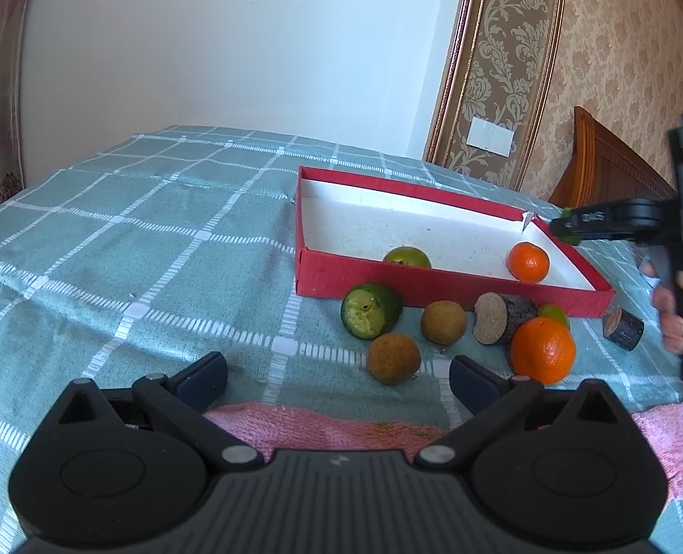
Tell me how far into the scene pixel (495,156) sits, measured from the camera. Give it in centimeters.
93.8 centimeters

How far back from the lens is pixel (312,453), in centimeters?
6.1 centimeters

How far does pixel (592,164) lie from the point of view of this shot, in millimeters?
971 millimeters

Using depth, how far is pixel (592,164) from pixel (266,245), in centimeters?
130.2 centimeters

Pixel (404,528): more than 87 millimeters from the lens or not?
No

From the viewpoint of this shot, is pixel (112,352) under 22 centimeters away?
Yes

